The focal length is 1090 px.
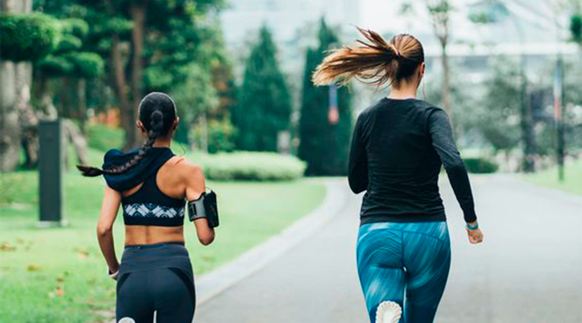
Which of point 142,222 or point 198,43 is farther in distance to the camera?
point 198,43

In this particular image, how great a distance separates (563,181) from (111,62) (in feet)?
58.7

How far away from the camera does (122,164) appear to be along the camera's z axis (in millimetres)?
4543

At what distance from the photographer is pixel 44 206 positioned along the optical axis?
18109 mm

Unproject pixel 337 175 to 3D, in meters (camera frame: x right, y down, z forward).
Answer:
(2.58, 0.76, 60.00)

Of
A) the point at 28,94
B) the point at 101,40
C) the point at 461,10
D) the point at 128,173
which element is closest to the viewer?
the point at 128,173

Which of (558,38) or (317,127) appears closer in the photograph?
(558,38)

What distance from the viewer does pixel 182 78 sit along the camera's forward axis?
41.5m

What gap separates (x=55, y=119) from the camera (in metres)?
18.2

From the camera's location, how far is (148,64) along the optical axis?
43062 mm

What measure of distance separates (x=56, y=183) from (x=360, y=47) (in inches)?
548

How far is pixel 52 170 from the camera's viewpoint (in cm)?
1822

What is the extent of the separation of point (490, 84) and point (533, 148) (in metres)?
15.3

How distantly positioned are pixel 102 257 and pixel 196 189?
968cm

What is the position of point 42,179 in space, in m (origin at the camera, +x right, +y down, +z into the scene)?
(-4.18, 0.31, 18.25)

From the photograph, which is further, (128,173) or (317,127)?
(317,127)

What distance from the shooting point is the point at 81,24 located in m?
29.4

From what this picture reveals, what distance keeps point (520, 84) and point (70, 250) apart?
5709 centimetres

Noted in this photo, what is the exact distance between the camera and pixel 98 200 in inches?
902

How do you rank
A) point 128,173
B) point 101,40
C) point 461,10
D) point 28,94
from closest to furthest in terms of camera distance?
point 128,173 → point 28,94 → point 101,40 → point 461,10

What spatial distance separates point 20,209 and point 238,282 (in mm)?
10793

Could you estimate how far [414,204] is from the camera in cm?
488

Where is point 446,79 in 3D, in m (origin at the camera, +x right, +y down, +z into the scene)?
(7.46, -3.93, 52.03)
